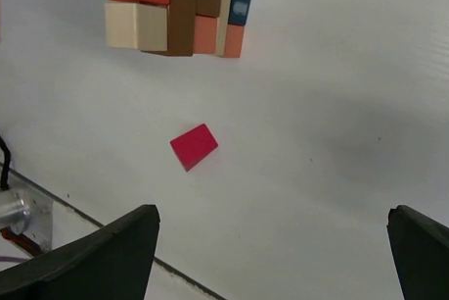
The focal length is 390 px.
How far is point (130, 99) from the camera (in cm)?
45.1
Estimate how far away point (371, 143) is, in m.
0.33
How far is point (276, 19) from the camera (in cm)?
34.6
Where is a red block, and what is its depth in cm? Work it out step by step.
Pixel: (193, 146)
Edges: (177, 157), (212, 135)
Apparent span = sqrt((212 - 177)^2 + (157 - 135)^2) = 41 px
True span: about 4.2 cm
Depth = focal length * true span / apparent span = 390 * 4.2 / 41 = 40.0 cm
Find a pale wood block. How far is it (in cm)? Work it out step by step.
Pixel: (134, 25)
Edges: (106, 26), (166, 26)
Apparent span = 166 - 106 = 60 px
True span: about 4.0 cm
Depth = focal length * true span / apparent span = 390 * 4.0 / 60 = 26.0 cm
